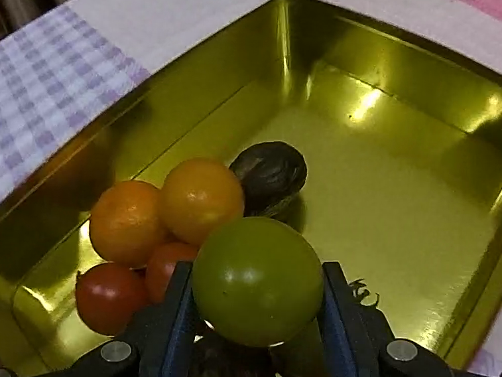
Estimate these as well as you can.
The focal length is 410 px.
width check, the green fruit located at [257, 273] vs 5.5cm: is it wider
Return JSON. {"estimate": false}
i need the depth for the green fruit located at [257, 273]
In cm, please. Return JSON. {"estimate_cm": 10.1}
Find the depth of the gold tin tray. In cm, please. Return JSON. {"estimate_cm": 20.3}
